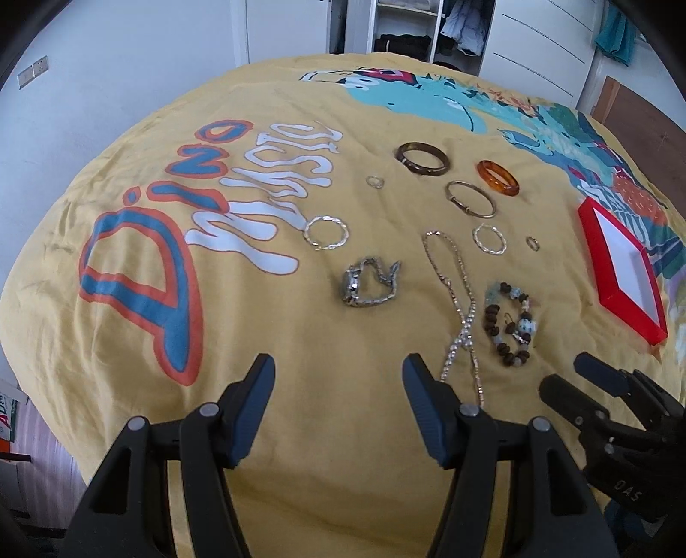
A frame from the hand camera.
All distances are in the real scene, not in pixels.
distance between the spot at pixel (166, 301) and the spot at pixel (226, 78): 0.88 m
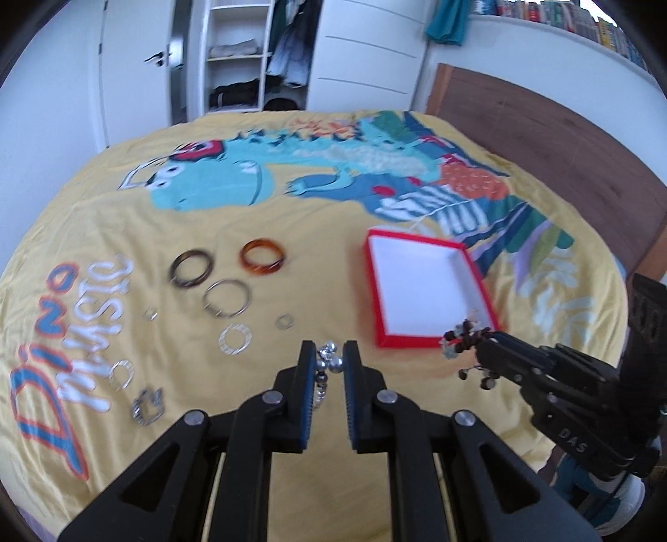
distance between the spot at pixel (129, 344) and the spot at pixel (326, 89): 1.64 m
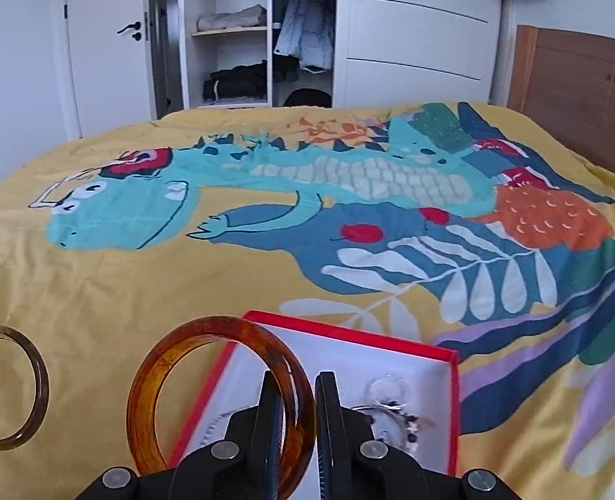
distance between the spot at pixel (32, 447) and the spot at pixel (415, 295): 0.45 m
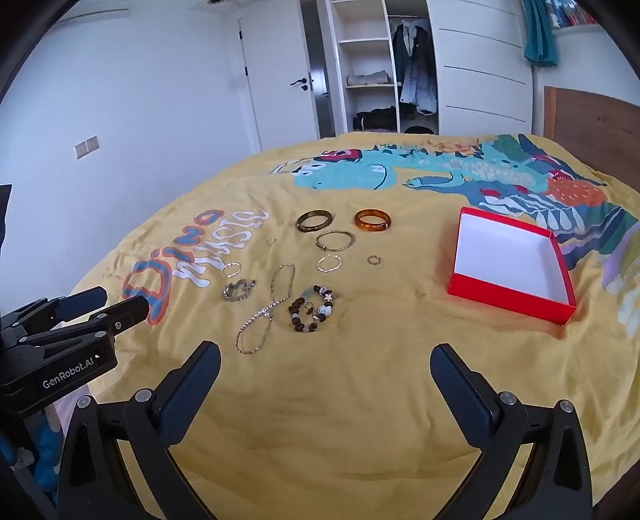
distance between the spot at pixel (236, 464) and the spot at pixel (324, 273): 0.29 m
